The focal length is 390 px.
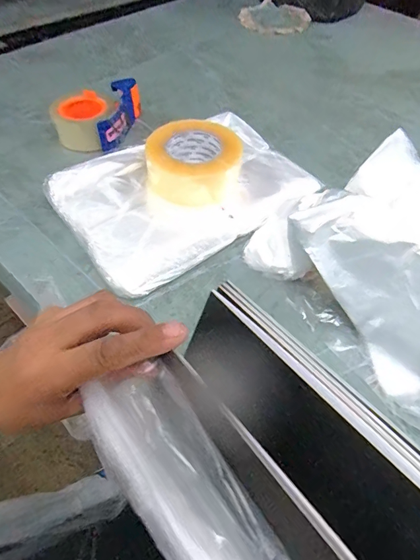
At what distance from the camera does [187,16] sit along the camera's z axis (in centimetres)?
100.0

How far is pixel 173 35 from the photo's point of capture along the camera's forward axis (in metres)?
0.962

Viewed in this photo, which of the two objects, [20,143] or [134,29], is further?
[134,29]

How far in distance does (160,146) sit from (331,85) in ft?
1.630

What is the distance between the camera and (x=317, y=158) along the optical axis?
0.691 m

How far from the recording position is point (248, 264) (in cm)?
51.5

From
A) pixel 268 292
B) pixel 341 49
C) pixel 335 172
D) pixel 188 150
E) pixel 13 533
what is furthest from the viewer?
pixel 341 49

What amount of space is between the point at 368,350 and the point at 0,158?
2.170ft

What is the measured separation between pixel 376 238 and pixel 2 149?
64.2 centimetres

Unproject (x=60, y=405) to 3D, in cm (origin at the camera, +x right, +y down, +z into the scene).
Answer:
(-8.7, 7.3, 22.6)

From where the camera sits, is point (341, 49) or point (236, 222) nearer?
point (236, 222)

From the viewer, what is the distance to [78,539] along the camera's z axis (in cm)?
31.9

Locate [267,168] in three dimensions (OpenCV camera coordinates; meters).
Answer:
(0.087, -0.171, 0.593)

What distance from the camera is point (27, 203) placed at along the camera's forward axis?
58.5 centimetres

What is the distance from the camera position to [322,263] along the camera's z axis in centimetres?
43.1

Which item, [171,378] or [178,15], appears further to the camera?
[178,15]

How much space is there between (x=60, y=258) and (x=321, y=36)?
3.005 ft

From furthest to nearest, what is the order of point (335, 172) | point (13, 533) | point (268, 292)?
point (335, 172) > point (268, 292) > point (13, 533)

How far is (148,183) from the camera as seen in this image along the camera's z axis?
547mm

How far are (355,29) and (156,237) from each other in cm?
93.6

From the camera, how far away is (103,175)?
1.822 feet

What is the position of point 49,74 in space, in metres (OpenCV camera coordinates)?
(-0.423, -0.544, 1.024)

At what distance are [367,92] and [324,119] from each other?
0.542 feet
